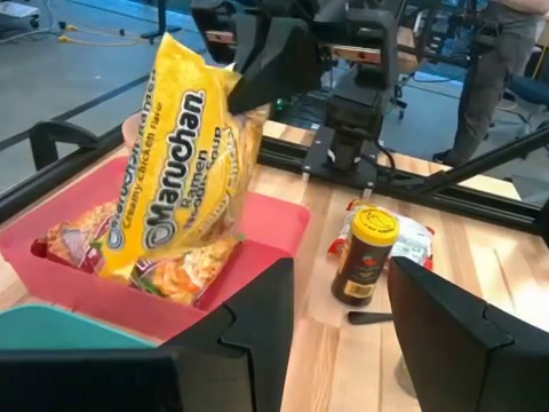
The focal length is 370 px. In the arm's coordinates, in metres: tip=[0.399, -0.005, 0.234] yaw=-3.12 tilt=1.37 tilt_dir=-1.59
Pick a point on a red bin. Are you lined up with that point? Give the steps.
Red bin: at (25, 245)
Spot straight below the gripper: below the image
Gap right in the image ≈ -0.255 m
Gap up in the image ≈ 0.195 m
Image right, in the arm's axes = (cos(yaw), sin(yaw)) = (cos(-3.12), sin(-3.12)) = (-1.000, -0.022)
Image up, in the arm's axes = (-sin(yaw), cos(yaw)) = (0.022, -1.000)
Move = gap right × image right + gap up × image up = -0.255 × (-1.000, -0.022) + 0.195 × (0.022, -1.000) = (0.259, -0.189) m
Target = tip + move = (0.399, -0.005) + (0.259, -0.189) = (0.658, -0.194) m
Distance to move = √(0.259² + (-0.189)²) = 0.321 m
Lined up (within 0.02 m)? 0.321 ≥ 0.02, so no
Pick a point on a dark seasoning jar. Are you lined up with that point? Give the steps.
Dark seasoning jar: at (361, 254)
Spot straight below the gripper: below the image
Gap right in the image ≈ 0.067 m
Gap up in the image ≈ 0.214 m
Image right, in the arm's axes = (cos(yaw), sin(yaw)) = (cos(-3.12), sin(-3.12)) = (-1.000, -0.022)
Image up, in the arm's axes = (-sin(yaw), cos(yaw)) = (0.022, -1.000)
Move = gap right × image right + gap up × image up = 0.067 × (-1.000, -0.022) + 0.214 × (0.022, -1.000) = (-0.062, -0.215) m
Target = tip + move = (0.399, -0.005) + (-0.062, -0.215) = (0.337, -0.220) m
Distance to move = √((-0.062)² + (-0.215)²) = 0.224 m
Lined up (within 0.02 m)? 0.224 ≥ 0.02, so no
